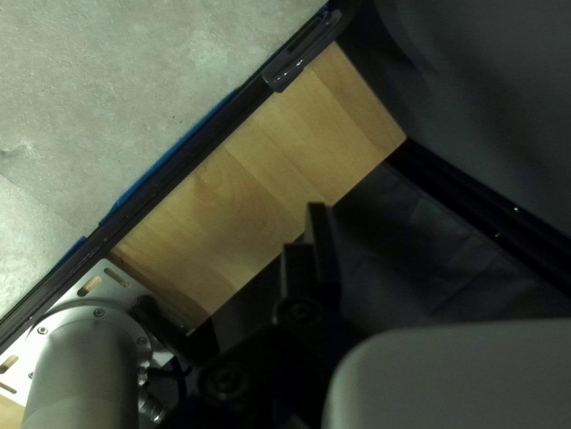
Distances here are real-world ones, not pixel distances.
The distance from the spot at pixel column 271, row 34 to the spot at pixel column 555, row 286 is 38 centimeters.
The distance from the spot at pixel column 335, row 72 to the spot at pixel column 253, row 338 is 40 centimeters.
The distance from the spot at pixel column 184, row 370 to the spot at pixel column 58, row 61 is 32 centimeters.
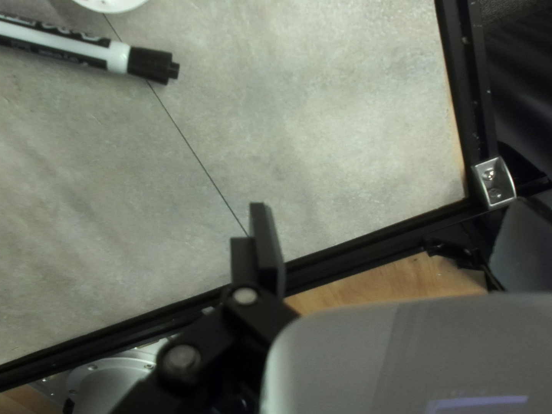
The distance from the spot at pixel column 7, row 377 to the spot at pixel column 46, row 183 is 24 centimeters.
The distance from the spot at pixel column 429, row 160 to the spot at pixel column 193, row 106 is 16 centimeters.
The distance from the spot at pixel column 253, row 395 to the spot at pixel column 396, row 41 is 21 centimeters.
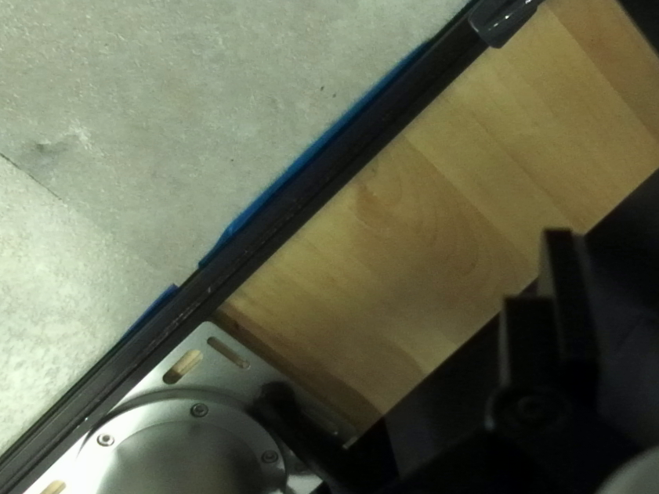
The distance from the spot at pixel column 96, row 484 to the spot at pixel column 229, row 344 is 12 centimeters.
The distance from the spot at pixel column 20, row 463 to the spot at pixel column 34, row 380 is 5 centimeters.
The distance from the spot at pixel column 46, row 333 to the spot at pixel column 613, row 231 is 54 centimeters.
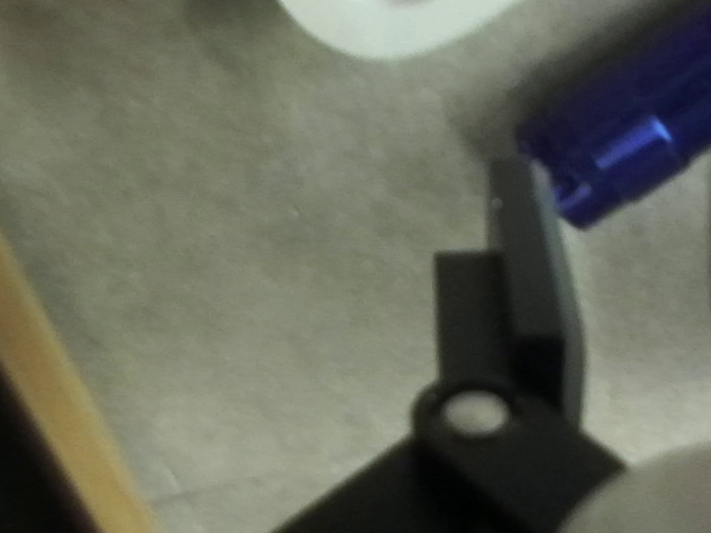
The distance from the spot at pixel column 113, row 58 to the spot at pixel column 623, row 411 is 13 centimeters.
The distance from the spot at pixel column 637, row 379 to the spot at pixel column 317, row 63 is 10 centimeters.
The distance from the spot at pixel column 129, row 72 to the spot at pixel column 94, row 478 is 9 centimeters.
